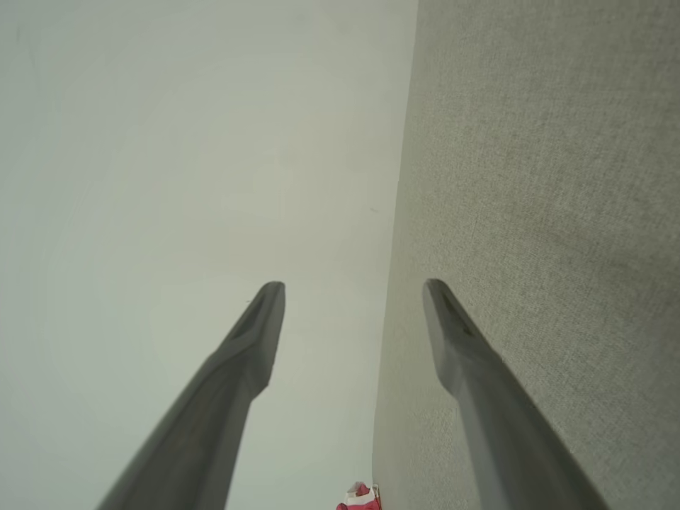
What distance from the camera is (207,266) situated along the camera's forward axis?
0.669 metres

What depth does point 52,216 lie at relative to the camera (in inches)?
23.94

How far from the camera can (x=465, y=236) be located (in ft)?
0.747

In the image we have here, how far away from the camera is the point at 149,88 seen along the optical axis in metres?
0.535

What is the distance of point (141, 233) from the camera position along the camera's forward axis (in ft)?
2.078

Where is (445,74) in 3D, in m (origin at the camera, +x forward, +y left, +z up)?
(0.268, -0.081, 0.137)

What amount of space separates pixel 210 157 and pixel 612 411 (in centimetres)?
59.7

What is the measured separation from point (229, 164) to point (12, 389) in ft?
2.371

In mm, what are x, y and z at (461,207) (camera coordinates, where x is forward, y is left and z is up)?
(235, -83, 33)

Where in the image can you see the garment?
[360,498]

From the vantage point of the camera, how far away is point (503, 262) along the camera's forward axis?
0.620ft

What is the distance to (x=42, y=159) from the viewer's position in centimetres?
56.7

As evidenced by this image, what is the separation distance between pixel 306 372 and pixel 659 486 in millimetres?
750

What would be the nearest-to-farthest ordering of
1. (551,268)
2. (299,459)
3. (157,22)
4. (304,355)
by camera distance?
(551,268), (157,22), (304,355), (299,459)

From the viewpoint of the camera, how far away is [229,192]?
2.002 ft

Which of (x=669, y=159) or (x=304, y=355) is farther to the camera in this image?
(x=304, y=355)

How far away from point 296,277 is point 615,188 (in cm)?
59.9

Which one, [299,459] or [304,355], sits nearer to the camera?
[304,355]
